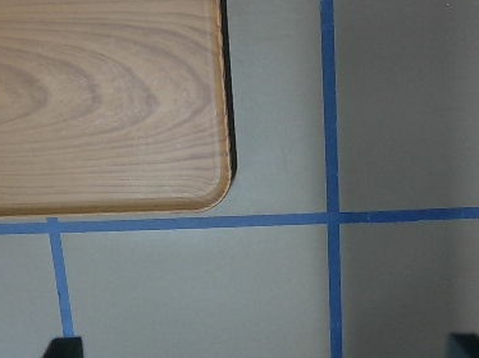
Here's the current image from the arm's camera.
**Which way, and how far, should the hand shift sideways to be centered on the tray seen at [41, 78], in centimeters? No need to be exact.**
Close to 16 cm to the left.

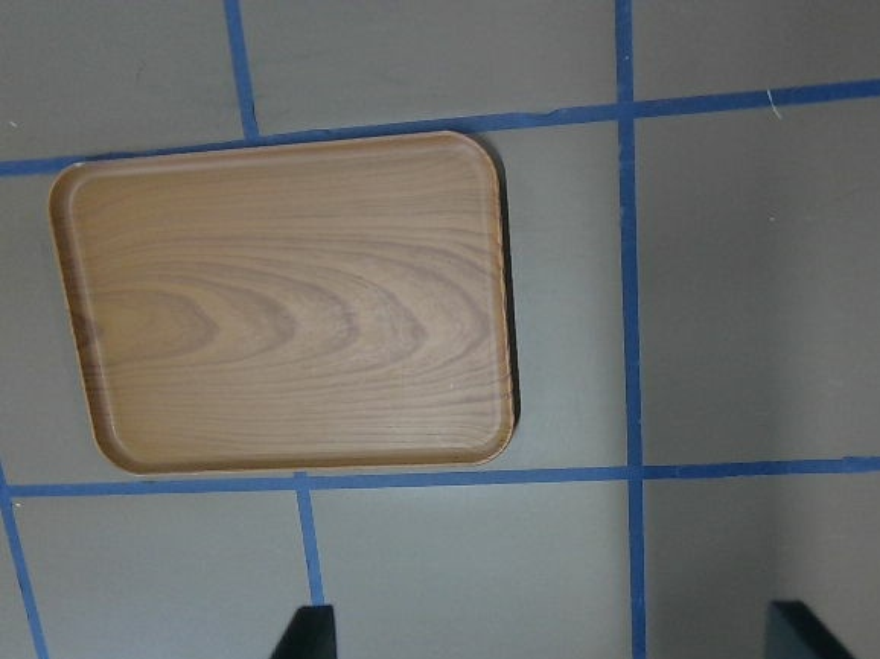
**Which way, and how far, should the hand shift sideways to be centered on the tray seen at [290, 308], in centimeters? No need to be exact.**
Close to 15 cm to the left.

